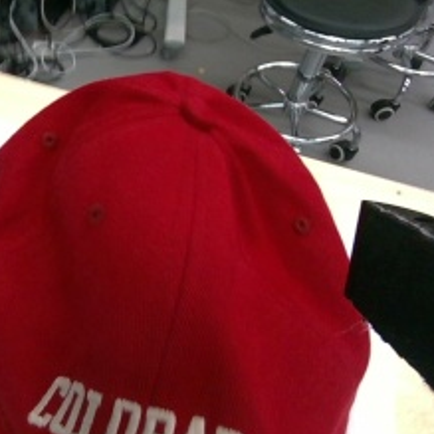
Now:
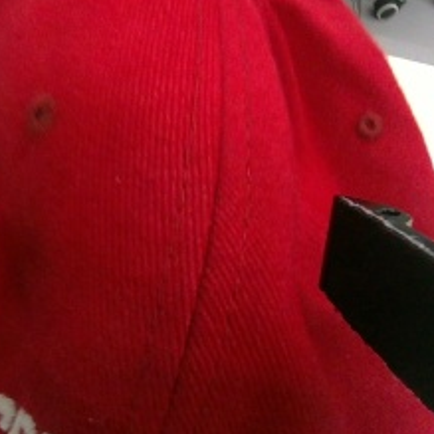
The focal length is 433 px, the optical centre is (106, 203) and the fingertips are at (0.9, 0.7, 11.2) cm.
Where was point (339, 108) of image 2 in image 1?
[282, 213]
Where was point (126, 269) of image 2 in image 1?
[138, 296]
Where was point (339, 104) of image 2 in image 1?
[282, 211]
